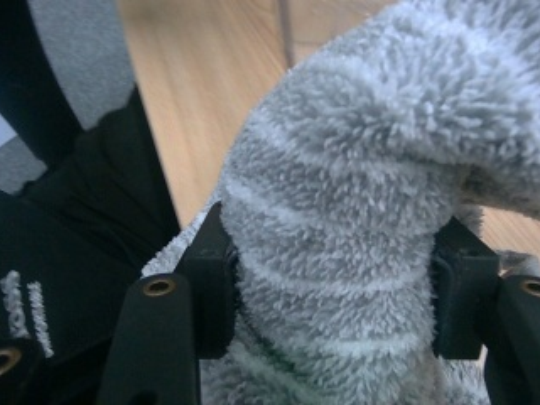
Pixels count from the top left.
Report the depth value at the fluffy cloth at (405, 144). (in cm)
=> Roughly 6.4 cm.
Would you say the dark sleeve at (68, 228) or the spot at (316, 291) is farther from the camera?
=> The dark sleeve at (68, 228).
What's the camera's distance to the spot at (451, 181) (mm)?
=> Roughly 70 mm.
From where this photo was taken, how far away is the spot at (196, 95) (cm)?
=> Roughly 22.8 cm.
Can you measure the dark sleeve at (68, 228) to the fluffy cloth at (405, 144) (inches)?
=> Roughly 10.4 in.
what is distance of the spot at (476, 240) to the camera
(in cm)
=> Roughly 7.3 cm.
